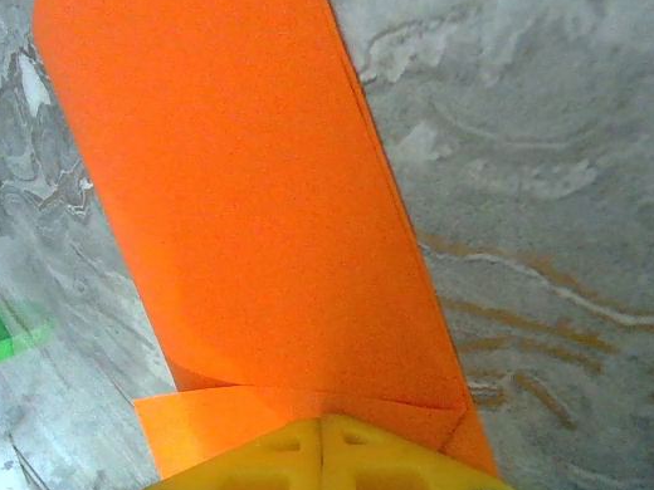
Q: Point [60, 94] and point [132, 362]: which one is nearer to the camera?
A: point [60, 94]
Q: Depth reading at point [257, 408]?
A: ~11.0 cm
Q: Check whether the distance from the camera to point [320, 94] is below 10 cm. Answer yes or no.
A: yes
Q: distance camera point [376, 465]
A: ~7.1 cm
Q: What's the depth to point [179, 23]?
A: ~8.6 cm
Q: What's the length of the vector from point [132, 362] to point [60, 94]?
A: ~8.8 cm
